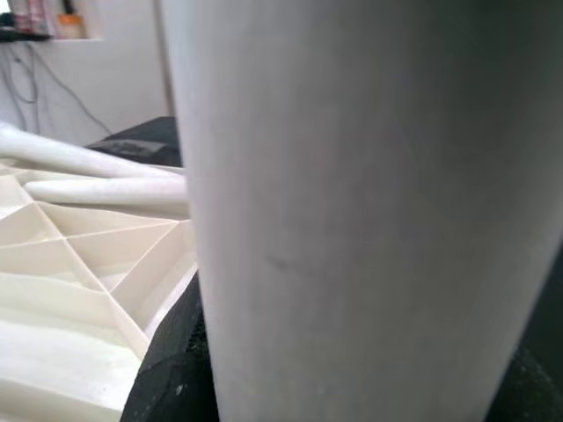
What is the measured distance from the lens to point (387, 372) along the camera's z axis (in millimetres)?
54

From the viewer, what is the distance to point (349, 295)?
0.161 ft

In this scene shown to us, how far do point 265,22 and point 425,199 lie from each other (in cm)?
2.8

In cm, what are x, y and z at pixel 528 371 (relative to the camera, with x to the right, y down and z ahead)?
(4.3, 2.8, 6.1)

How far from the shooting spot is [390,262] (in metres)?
0.047

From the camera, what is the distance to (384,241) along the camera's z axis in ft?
0.150

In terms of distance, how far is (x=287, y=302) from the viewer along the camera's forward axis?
51 mm

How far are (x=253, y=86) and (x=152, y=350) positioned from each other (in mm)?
49

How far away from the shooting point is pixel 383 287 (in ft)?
0.158

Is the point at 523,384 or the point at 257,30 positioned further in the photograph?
the point at 523,384

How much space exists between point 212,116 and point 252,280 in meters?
0.024

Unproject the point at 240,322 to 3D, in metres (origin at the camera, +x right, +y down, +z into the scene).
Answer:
(-0.007, 0.018, 0.056)

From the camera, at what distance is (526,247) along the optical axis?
0.166ft

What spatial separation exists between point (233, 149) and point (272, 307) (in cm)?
2.4

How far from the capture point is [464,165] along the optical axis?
0.042 metres

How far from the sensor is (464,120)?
0.040 meters

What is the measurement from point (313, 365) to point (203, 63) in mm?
46

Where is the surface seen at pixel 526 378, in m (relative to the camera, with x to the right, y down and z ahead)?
(0.042, 0.029, 0.061)
